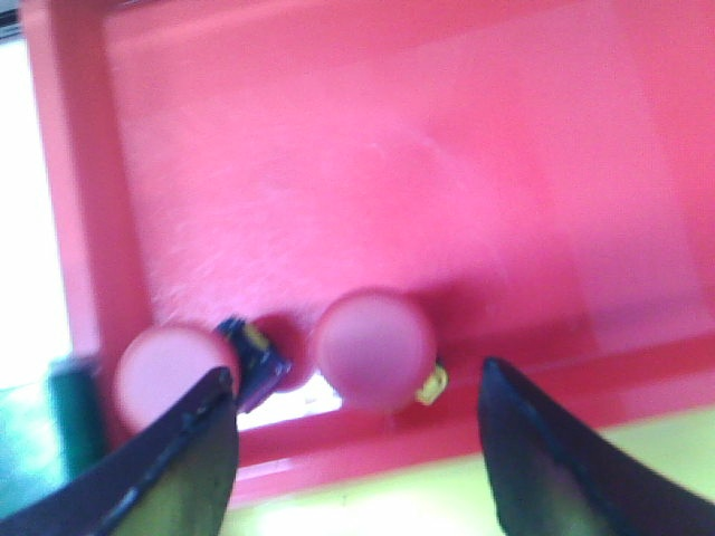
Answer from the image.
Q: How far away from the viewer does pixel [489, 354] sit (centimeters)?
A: 23.7cm
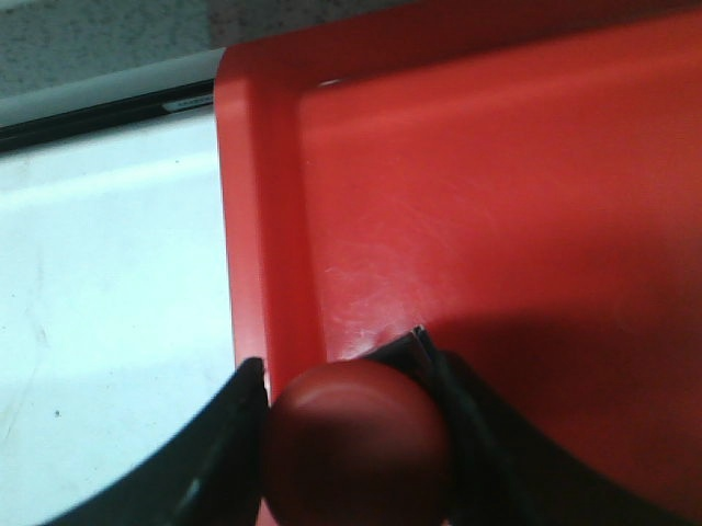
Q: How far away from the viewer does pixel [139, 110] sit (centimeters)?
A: 24.4cm
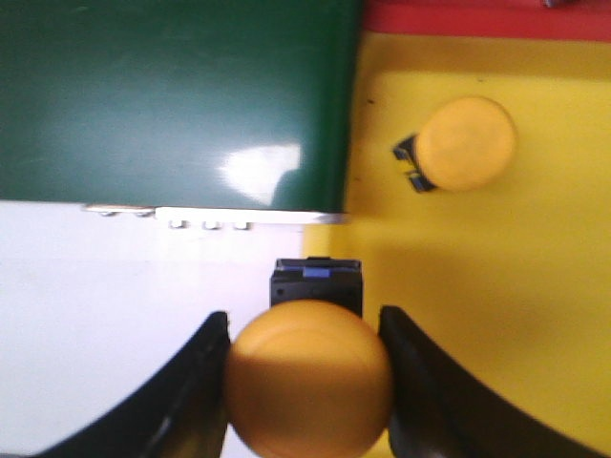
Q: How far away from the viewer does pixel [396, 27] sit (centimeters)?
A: 22.5cm
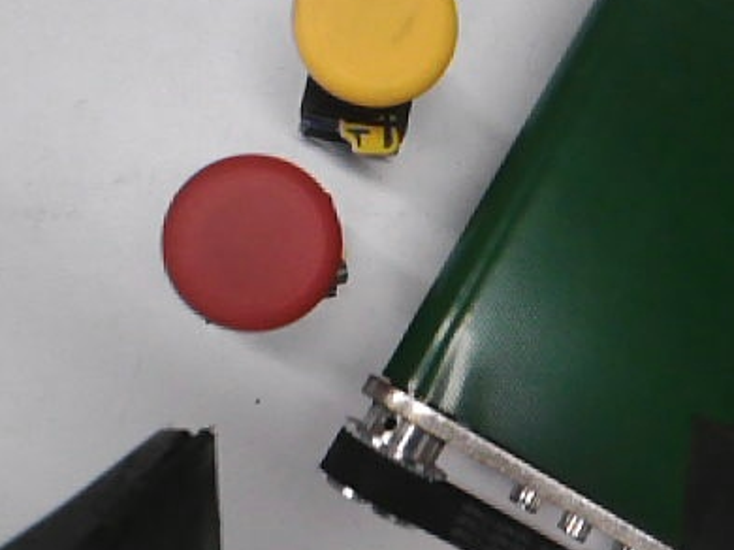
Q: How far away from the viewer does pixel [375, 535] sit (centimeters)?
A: 27.7cm
